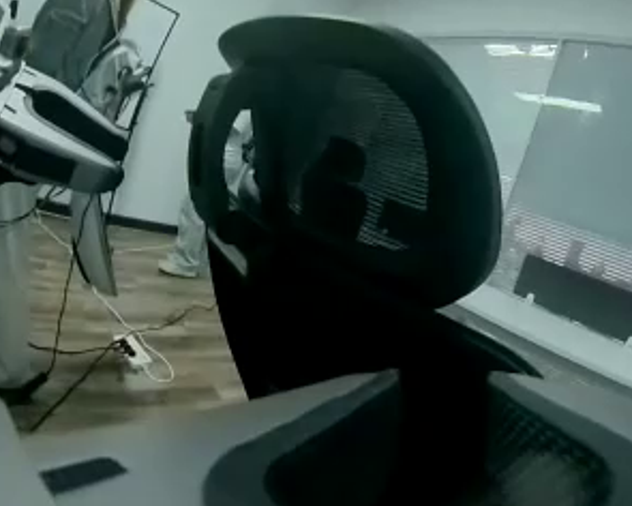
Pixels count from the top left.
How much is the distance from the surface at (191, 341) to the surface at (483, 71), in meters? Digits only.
2.44
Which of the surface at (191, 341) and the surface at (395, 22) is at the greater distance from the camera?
surface at (395, 22)
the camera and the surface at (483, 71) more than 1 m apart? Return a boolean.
true
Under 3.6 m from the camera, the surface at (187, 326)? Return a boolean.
true
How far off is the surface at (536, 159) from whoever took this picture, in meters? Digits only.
1.47
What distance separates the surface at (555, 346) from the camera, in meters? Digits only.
0.93
